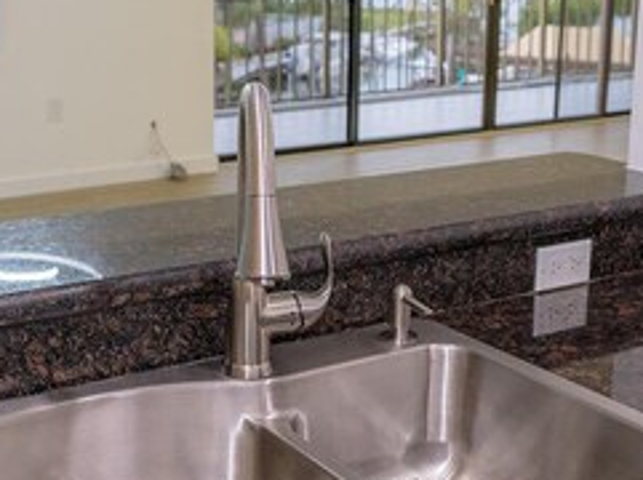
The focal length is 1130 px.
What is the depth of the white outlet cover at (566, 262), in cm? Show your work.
Edges: (534, 265), (592, 265)
Actual size ≈ 9.0 cm
Apparent size = 592 - 534 = 58 px
Depth = focal length · actual size / apparent size = 1130 · 9.0 / 58 = 175.3 cm
